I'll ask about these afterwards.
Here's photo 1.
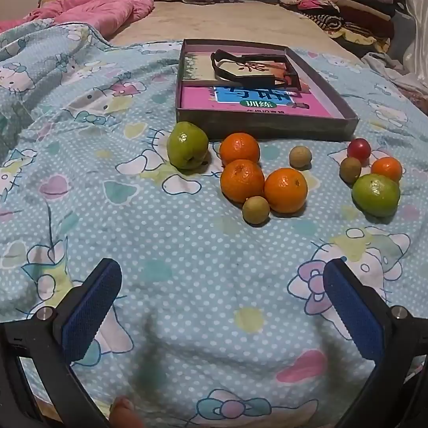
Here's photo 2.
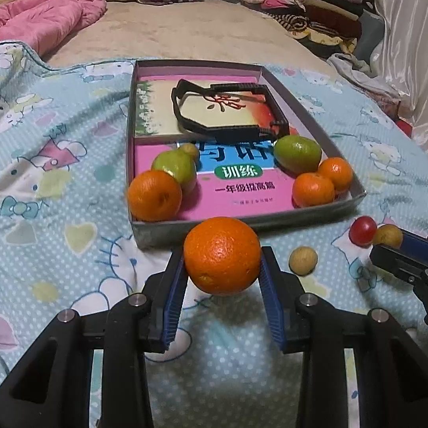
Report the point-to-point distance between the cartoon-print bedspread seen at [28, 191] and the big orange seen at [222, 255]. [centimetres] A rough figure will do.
20 centimeters
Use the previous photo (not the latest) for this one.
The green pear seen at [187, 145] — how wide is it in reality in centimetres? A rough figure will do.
4 centimeters
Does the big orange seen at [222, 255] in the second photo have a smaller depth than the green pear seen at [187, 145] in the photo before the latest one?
Yes
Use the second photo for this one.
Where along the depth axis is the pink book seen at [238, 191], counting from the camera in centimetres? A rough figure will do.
23 centimeters
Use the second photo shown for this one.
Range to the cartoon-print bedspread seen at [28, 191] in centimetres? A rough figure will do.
17 centimeters
